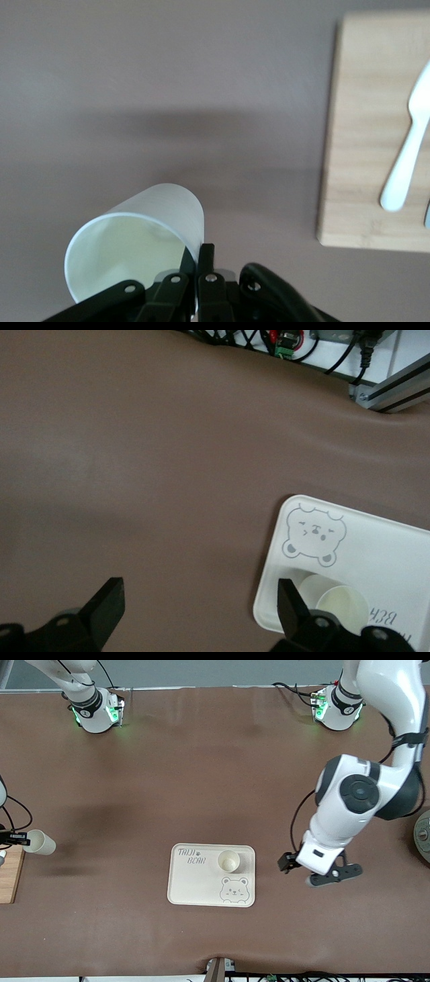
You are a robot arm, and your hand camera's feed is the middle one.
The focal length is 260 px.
depth to the tray @ column 383, row 545 (millimeters) = 433
the tray @ column 383, row 545–the surface at column 268, row 486 distance (millimeters) = 220
viewer distance to the surface at column 227, row 574 (millimeters) = 416
range to the surface at column 236, row 353 (millimeters) = 417
range to the surface at column 330, row 596 (millimeters) = 385
the surface at column 227, row 574 to the surface at column 83, row 568 straight line (millimeters) = 224
